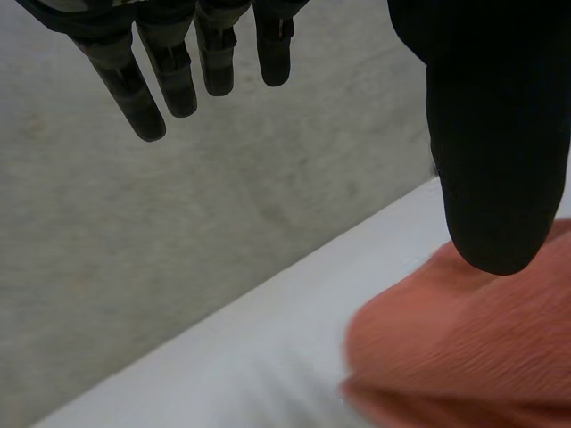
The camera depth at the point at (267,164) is 67.2 centimeters.
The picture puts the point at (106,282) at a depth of 57.2 centimeters.
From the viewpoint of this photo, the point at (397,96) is 78.3 centimeters away.
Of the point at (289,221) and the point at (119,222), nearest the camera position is the point at (119,222).
